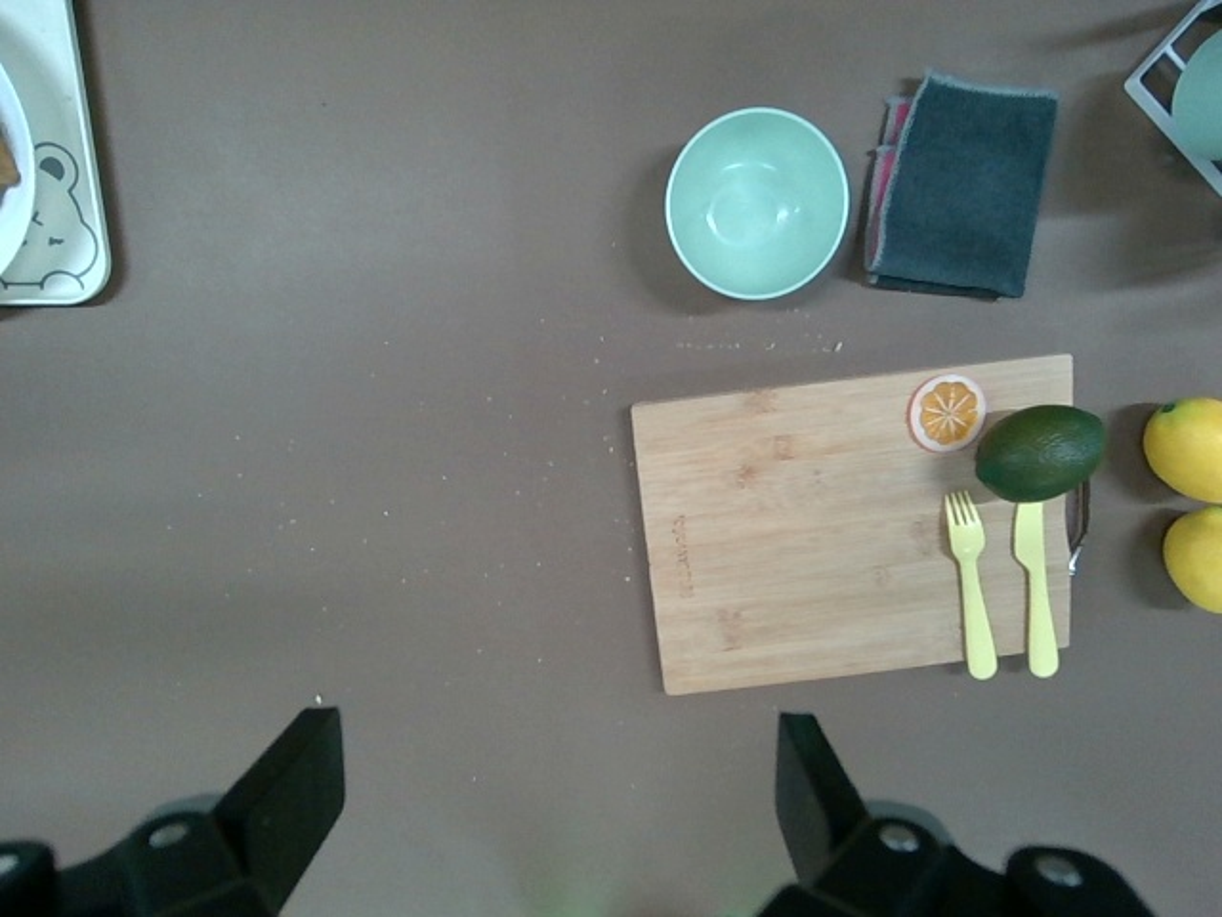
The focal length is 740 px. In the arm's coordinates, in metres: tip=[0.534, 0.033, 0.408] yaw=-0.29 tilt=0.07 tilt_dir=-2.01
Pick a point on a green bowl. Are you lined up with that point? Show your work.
Green bowl: pixel (757, 191)
Where the gripper would land: (601, 441)
Gap right in the picture ≈ 0.112 m
Gap up in the picture ≈ 0.178 m
Picture right, in the arm's axes = (cos(yaw), sin(yaw)) = (cos(-0.29), sin(-0.29)) = (0.958, -0.286)
Picture up, in the arm's axes = (-sin(yaw), cos(yaw)) = (0.286, 0.958)
Move = gap right × picture right + gap up × picture up = 0.112 × (0.958, -0.286) + 0.178 × (0.286, 0.958) = (0.158, 0.138) m
Goal = tip + move = (0.534, 0.033) + (0.158, 0.138) = (0.692, 0.171) m
Length of the move = √(0.158² + 0.138²) = 0.210 m
Lined up (within 0.02 m)? 0.210 ≥ 0.02, so no
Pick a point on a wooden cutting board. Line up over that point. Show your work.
Wooden cutting board: pixel (804, 564)
Where the gripper would land: (601, 441)
Gap right in the picture ≈ 0.156 m
Gap up in the picture ≈ -0.095 m
Picture right, in the arm's axes = (cos(yaw), sin(yaw)) = (cos(-0.29), sin(-0.29)) = (0.958, -0.286)
Picture up, in the arm's axes = (-sin(yaw), cos(yaw)) = (0.286, 0.958)
Move = gap right × picture right + gap up × picture up = 0.156 × (0.958, -0.286) + (-0.095) × (0.286, 0.958) = (0.122, -0.136) m
Goal = tip + move = (0.534, 0.033) + (0.122, -0.136) = (0.656, -0.103) m
Length of the move = √(0.122² + (-0.136)²) = 0.183 m
Lined up to begin with (within 0.02 m)? 0.183 ≥ 0.02, so no
